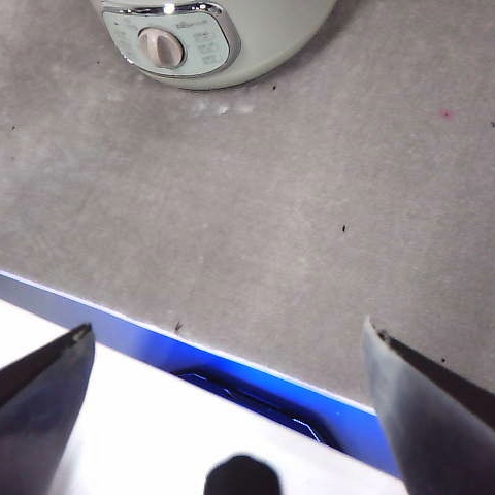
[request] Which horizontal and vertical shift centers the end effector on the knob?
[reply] 6.3 cm left, 8.7 cm up
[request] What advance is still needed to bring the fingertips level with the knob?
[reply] 31.3 cm
